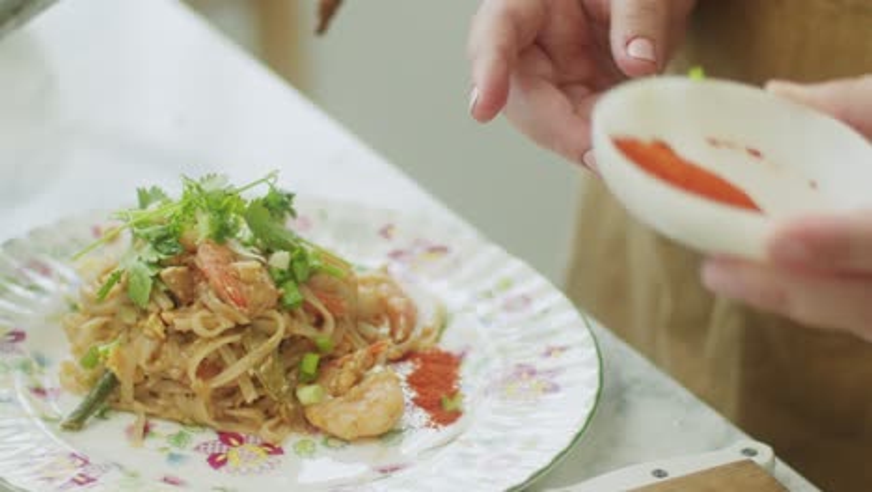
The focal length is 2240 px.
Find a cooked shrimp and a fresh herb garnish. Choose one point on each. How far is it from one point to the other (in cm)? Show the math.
Cooked shrimp: at (360, 409), depth ~ 91.6 cm
Fresh herb garnish: at (215, 226), depth ~ 95.3 cm
Difference across the image ~ 9.8 cm
Depth difference = 95.3 - 91.6 = 3.7 cm
Distance = sqrt(difference across the image**2 + depth difference**2) = sqrt(9.8**2 + 3.7**2) = 10.5 cm
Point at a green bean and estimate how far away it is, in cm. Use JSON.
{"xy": [90, 403], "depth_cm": 92.3}
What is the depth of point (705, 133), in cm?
82.1
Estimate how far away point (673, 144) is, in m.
0.807
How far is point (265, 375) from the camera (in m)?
0.947
